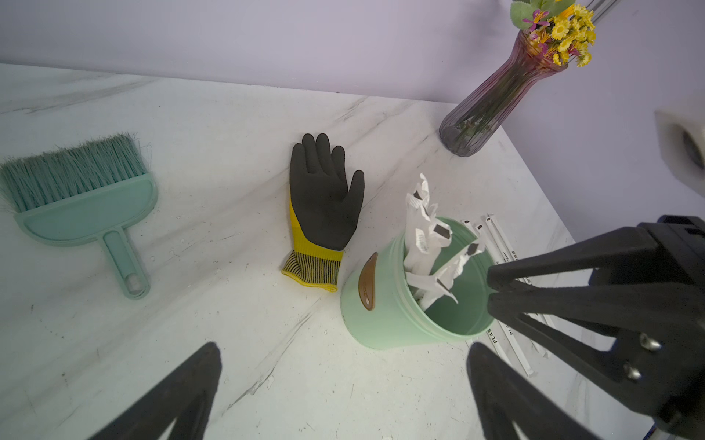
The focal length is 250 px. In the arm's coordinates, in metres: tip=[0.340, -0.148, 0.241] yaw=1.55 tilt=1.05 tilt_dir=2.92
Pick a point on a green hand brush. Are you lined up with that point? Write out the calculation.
Green hand brush: pixel (79, 193)
Spot straight below the gripper: (281, 371)
Offset right in the image ≈ -0.246 m
Offset up in the image ≈ 0.160 m
Image right, in the arm's axes = (cos(yaw), sin(yaw)) = (cos(1.55), sin(1.55)) = (0.021, 1.000)
Image up, in the arm's axes = (-sin(yaw), cos(yaw)) = (-1.000, 0.021)
Move = offset right * image right + offset up * image up = -0.246 * (0.021, 1.000) + 0.160 * (-1.000, 0.021) = (-0.165, -0.243) m
Target = tip + move = (0.340, -0.148) + (-0.165, -0.243) = (0.175, -0.391) m
Distance to move = sqrt((-0.165)^2 + (-0.243)^2) = 0.294 m
Lined up (within 0.02 m)? 0.294 >= 0.02, so no
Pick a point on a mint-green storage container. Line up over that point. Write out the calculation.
Mint-green storage container: pixel (390, 326)
Spot straight below the gripper: (281, 371)
Offset right in the image ≈ 0.082 m
Offset up in the image ≈ 0.033 m
Image right, in the arm's axes = (cos(yaw), sin(yaw)) = (cos(1.55), sin(1.55)) = (0.021, 1.000)
Image up, in the arm's axes = (-sin(yaw), cos(yaw)) = (-1.000, 0.021)
Move = offset right * image right + offset up * image up = 0.082 * (0.021, 1.000) + 0.033 * (-1.000, 0.021) = (-0.031, 0.083) m
Target = tip + move = (0.340, -0.148) + (-0.031, 0.083) = (0.309, -0.065) m
Distance to move = sqrt((-0.031)^2 + 0.083^2) = 0.089 m
Lined up before moving (within 0.02 m)? 0.089 >= 0.02, so no
